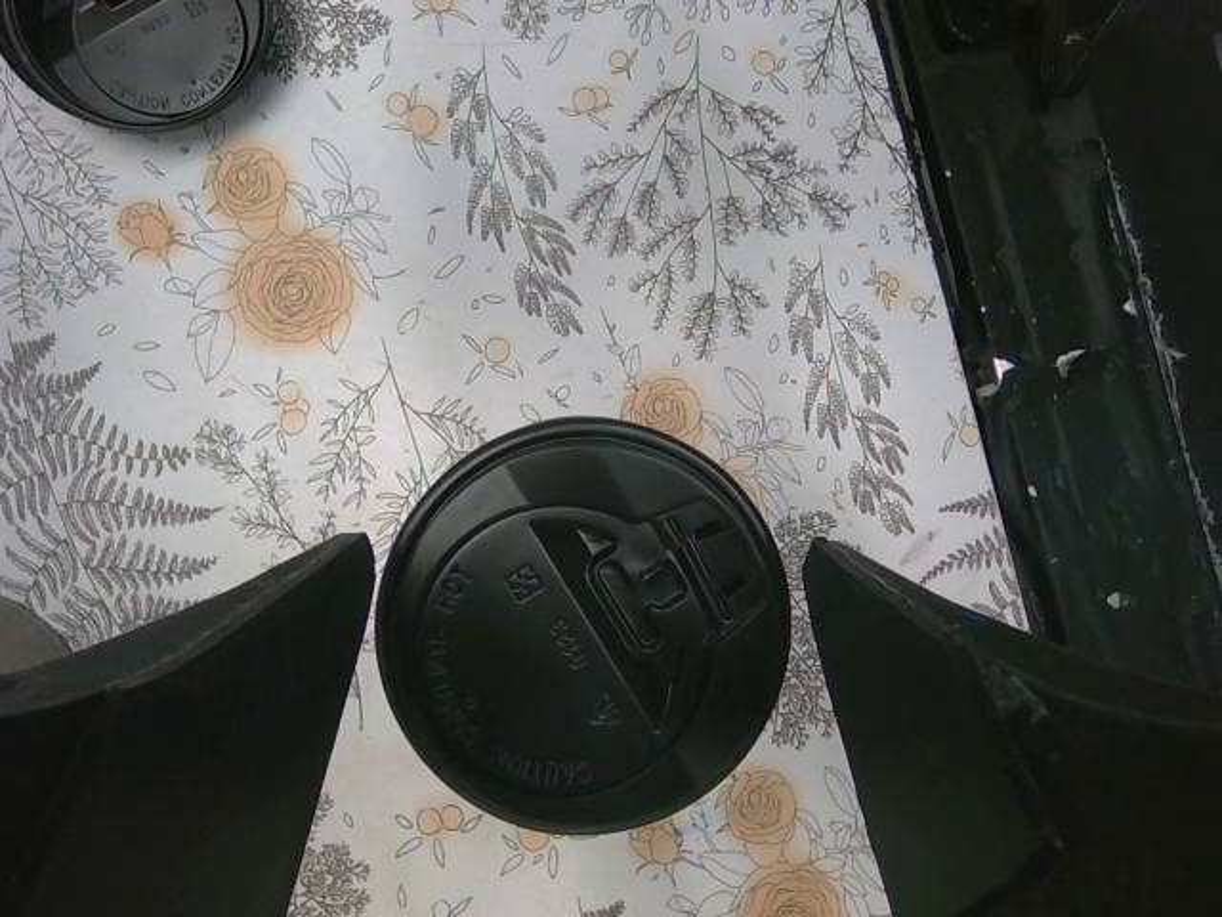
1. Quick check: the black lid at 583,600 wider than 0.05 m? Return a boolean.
true
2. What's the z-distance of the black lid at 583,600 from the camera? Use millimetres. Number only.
150
